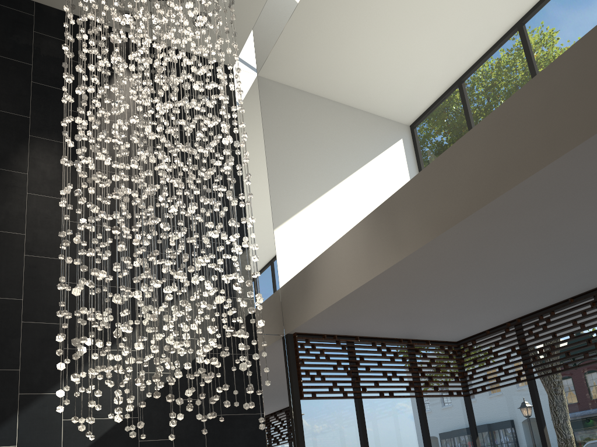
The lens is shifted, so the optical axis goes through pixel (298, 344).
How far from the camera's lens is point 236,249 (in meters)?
3.34

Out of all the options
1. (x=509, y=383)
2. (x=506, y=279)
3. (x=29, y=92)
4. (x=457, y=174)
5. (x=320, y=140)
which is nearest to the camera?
(x=457, y=174)

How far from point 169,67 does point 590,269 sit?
14.7ft

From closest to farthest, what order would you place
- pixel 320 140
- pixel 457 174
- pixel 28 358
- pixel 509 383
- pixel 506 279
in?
1. pixel 457 174
2. pixel 28 358
3. pixel 506 279
4. pixel 509 383
5. pixel 320 140

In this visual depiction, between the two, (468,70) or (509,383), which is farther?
(468,70)

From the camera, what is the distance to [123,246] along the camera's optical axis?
9.74ft

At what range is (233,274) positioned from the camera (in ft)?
10.4

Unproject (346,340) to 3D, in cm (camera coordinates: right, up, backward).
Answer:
(49, 4, -515)

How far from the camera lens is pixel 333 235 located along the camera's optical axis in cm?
563

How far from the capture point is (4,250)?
391 cm

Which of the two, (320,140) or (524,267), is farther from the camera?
(320,140)

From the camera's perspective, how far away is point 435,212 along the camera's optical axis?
321cm

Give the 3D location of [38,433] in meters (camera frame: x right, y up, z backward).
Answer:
(-1.89, -0.66, -3.66)

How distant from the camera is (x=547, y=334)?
16.2 feet

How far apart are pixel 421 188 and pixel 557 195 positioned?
0.84 metres

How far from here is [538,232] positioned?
3294 millimetres

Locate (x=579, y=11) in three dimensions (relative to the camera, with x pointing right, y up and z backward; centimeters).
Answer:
(272, 323, -487)

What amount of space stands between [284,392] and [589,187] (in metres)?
2.95

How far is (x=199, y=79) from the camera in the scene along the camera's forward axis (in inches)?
210

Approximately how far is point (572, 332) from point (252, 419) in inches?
122

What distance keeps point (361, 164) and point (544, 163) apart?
3.90m

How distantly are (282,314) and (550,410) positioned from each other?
282 centimetres

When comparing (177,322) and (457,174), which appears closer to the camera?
(457,174)
